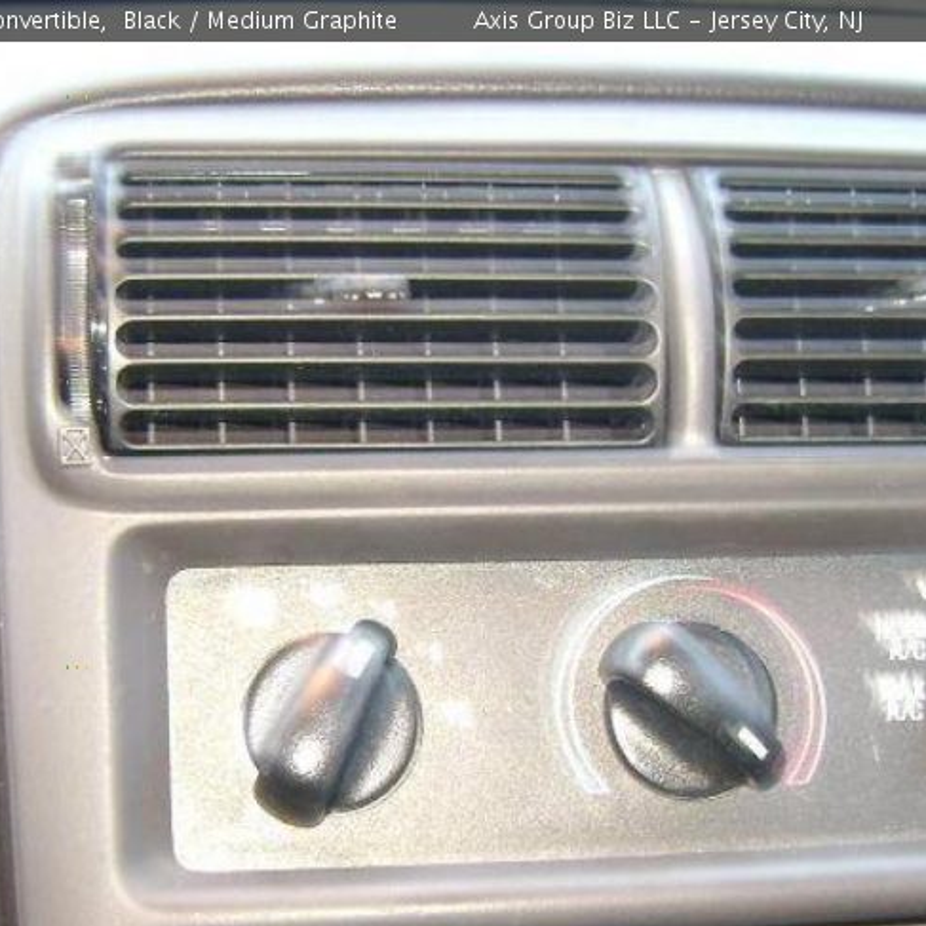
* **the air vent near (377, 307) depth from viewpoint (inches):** 16.9
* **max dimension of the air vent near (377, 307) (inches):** 3.9
